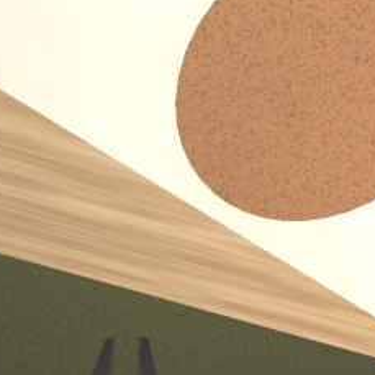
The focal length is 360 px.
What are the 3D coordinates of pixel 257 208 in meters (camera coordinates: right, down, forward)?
(0.026, 0.009, 0.140)

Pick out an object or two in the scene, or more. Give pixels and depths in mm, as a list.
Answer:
- coaster (323, 76): 118 mm

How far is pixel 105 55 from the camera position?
0.121 metres

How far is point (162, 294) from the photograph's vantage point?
172 mm

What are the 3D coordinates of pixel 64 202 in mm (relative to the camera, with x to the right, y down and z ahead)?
(-52, 7, 151)

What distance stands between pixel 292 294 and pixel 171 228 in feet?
0.213

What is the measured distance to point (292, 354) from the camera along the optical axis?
151.0 centimetres

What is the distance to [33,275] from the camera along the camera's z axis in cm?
138.2

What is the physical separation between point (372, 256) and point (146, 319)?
1.435m

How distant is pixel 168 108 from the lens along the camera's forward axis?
0.128 meters

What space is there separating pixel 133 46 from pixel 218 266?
0.315 feet

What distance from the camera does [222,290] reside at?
16.9 cm

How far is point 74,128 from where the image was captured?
13.3 centimetres

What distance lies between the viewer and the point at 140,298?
1.408 metres
